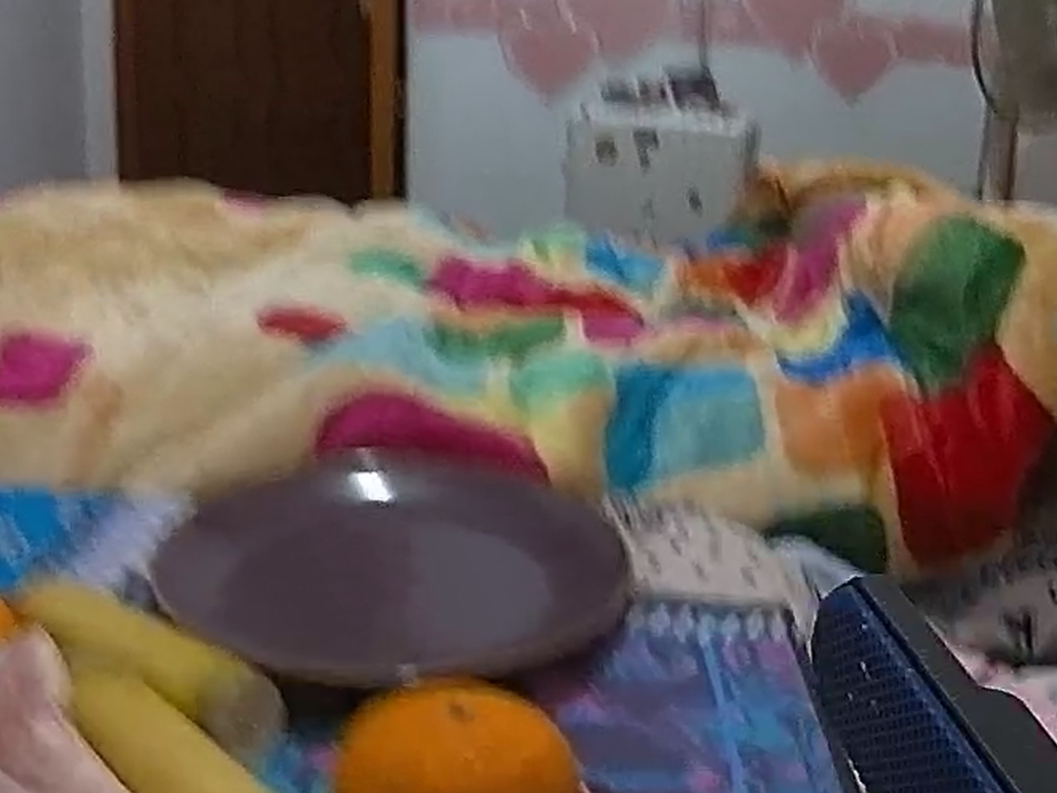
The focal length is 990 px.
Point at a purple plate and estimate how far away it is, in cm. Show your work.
Position in the image: (363, 569)
Edges: (156, 588), (624, 546)
Span in the image = sqrt((624 - 156)^2 + (588 - 546)^2) = 470 px
Physical span ≈ 19.3 cm
Depth = focal length * physical span / span in the image = 990 * 19.3 / 470 = 40.7 cm
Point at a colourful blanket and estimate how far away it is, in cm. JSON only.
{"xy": [862, 368], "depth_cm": 71.6}
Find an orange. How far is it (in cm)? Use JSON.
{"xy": [453, 779], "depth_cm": 22.6}
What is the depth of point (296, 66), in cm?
284.2
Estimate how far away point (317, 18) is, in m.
2.796
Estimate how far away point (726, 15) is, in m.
2.082
